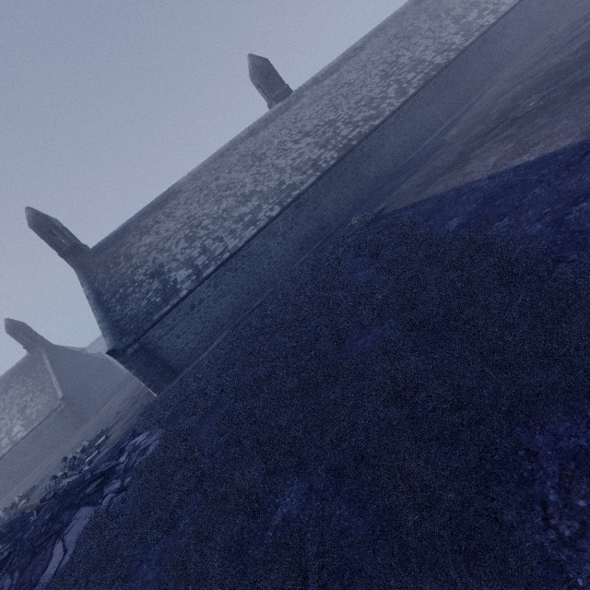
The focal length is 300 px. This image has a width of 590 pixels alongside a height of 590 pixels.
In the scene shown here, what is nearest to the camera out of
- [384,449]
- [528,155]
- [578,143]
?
[384,449]

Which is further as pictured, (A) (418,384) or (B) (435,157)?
(B) (435,157)

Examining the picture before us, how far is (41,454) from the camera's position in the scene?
90.6 feet

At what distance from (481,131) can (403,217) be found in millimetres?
6711

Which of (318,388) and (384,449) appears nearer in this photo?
(384,449)

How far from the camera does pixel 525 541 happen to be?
2.14m

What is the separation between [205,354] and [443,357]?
1336 centimetres

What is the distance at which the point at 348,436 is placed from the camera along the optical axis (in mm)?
3666

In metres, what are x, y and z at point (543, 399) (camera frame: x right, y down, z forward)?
(2.21, 0.93, 2.63)

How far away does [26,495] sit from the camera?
1803cm

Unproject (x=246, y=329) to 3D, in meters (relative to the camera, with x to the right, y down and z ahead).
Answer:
(-1.87, 1.34, 11.41)

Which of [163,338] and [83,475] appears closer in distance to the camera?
[83,475]

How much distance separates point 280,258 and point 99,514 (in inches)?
515

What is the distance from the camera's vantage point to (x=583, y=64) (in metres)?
9.73

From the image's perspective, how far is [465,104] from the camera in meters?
20.6

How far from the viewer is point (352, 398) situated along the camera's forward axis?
13.3 feet

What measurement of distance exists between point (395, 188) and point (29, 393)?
3786cm

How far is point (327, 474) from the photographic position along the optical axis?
139 inches

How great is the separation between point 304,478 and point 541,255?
14.9ft

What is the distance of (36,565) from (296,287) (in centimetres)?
1048

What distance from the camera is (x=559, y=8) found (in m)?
23.0

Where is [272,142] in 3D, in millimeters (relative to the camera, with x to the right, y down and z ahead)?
(-1590, -10740, 20766)

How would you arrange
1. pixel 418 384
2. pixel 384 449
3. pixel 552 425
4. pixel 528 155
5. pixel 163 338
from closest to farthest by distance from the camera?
1. pixel 552 425
2. pixel 384 449
3. pixel 418 384
4. pixel 528 155
5. pixel 163 338
